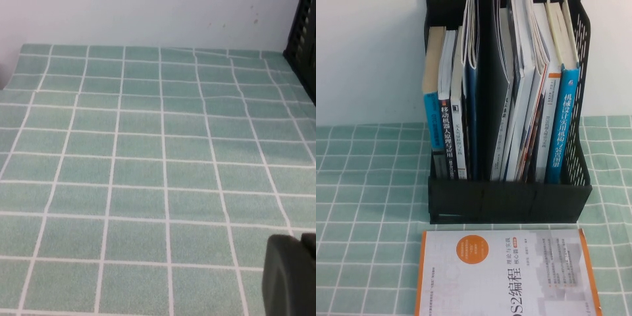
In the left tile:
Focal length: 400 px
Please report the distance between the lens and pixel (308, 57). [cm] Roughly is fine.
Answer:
52 centimeters from the camera.
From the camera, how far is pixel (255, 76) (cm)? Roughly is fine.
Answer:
Somewhere near 55 centimeters.
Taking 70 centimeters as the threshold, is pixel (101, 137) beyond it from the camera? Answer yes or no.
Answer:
No
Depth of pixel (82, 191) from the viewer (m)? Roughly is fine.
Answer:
0.35 meters, roughly.
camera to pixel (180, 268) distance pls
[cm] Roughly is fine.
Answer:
29 centimeters.
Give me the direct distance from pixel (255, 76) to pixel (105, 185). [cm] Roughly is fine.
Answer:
That's roughly 29 centimeters.
